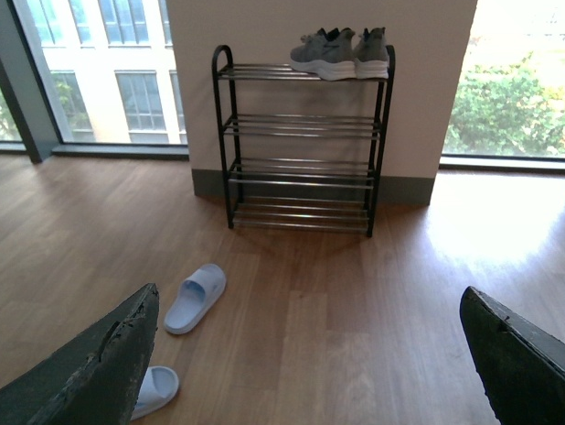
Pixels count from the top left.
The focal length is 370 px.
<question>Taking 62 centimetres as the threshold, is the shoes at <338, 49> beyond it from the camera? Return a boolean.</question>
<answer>true</answer>
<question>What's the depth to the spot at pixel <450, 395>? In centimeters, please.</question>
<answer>72.0 centimetres</answer>
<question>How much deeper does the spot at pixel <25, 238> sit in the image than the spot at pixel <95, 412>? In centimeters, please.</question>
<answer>107.5 centimetres</answer>
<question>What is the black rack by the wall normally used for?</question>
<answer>It is normally used for storing shoes.</answer>
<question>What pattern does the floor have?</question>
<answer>The floor has a brown wood-plank pattern.</answer>
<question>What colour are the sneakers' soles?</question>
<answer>The sneakers' soles are white.</answer>
